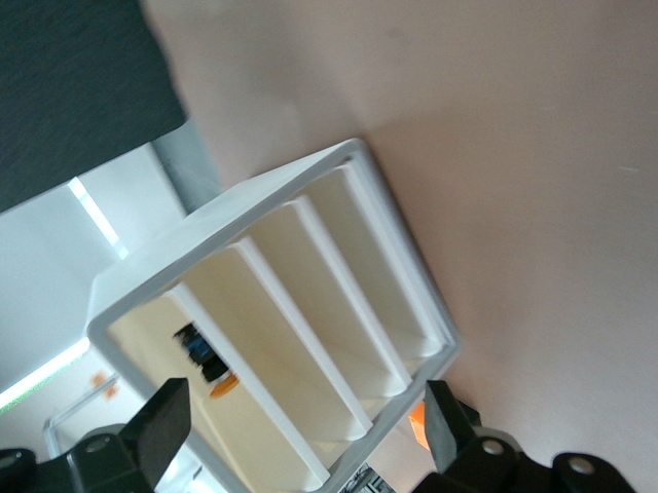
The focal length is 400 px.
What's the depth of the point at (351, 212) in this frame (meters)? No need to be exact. It's about 0.44m away.
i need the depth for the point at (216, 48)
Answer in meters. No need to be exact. About 0.51m.
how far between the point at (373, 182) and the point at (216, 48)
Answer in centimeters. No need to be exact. Somewhere around 29cm.
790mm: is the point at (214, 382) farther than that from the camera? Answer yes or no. No.
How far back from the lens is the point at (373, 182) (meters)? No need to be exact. That's 0.40m.
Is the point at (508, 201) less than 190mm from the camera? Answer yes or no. No.
